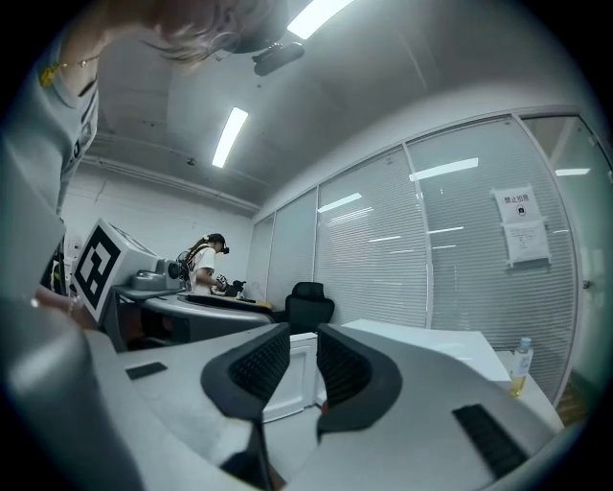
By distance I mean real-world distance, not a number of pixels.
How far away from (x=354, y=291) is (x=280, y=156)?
2817 mm

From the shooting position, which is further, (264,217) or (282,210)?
(264,217)

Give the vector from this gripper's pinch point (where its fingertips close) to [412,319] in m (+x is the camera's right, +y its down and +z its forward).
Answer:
(0.694, 0.392, 0.666)

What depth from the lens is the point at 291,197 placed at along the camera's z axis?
85.60 inches

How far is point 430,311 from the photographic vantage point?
0.694 meters

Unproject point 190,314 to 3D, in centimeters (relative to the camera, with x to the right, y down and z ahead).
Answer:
(-8.4, 4.5, 8.2)

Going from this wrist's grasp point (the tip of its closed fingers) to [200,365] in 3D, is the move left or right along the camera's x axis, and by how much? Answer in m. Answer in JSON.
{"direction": "left", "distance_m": 0.033}

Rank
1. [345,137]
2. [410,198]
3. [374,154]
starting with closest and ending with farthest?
[410,198], [374,154], [345,137]

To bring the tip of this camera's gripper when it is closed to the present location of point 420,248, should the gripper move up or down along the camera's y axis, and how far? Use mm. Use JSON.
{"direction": "up", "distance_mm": 72}

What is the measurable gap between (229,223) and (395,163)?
3.246m

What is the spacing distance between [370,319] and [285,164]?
290.4cm

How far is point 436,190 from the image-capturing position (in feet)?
2.508

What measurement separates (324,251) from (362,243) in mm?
433

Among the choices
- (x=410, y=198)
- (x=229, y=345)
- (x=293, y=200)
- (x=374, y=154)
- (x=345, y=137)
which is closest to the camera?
(x=229, y=345)

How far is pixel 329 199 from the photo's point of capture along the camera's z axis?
155.4 cm

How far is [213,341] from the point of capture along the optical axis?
6.1 cm

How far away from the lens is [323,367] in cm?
9.2

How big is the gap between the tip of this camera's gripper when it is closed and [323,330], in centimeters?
2.1

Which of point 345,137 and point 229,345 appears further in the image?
point 345,137

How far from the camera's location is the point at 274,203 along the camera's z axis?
260.5 centimetres

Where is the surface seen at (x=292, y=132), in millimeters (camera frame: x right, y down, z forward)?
(-249, -2036, 2067)

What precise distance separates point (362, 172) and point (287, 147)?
1.833 m

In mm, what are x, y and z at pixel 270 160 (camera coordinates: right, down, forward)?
(-760, -1892, 2673)

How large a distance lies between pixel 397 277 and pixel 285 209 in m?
1.863

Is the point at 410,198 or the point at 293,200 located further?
the point at 293,200

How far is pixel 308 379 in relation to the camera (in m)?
0.332

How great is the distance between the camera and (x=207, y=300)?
139mm
